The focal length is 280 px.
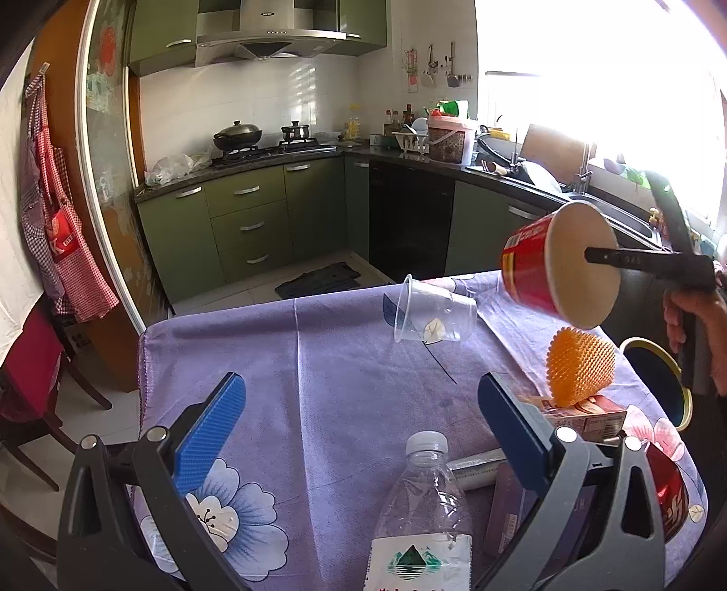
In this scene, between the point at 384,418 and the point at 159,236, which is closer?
the point at 384,418

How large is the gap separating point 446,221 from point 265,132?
1.478 metres

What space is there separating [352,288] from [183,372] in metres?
1.419

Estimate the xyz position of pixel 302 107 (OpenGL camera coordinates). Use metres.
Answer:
(-0.443, 1.431, -1.718)

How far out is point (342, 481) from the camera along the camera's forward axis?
7.41 inches

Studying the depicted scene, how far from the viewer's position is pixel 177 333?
0.304m

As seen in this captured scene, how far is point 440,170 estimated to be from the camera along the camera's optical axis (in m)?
1.019

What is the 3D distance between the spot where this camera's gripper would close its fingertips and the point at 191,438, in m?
0.083

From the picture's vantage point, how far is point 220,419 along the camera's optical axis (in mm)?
85

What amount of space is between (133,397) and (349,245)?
1641 millimetres

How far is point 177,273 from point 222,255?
30.3 cm

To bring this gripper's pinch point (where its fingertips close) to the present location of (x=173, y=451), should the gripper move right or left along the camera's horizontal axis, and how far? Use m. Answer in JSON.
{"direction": "left", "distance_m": 0.054}

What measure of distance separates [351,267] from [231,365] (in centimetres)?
161.0

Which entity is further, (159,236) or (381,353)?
(159,236)

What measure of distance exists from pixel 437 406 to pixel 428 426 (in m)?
0.025

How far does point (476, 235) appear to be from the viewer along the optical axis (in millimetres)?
993

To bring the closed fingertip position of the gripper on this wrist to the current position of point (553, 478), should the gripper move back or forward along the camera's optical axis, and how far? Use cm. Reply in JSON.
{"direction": "back", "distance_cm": 8.3}

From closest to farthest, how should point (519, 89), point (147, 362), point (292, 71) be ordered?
point (147, 362) → point (519, 89) → point (292, 71)

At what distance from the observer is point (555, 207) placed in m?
0.666

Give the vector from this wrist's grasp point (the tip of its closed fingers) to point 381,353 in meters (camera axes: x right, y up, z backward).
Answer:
(0.023, -0.026, -0.177)

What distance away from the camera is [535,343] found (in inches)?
12.10

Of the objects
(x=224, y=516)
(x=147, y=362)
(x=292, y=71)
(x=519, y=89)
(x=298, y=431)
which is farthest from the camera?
(x=292, y=71)

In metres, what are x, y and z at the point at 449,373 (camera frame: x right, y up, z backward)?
(0.094, -0.080, -0.281)

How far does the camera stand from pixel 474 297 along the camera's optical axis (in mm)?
370

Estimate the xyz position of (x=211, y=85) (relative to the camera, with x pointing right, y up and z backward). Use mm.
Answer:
(-1015, 1448, -1277)

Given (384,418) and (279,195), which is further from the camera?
(279,195)

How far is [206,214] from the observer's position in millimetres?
1318
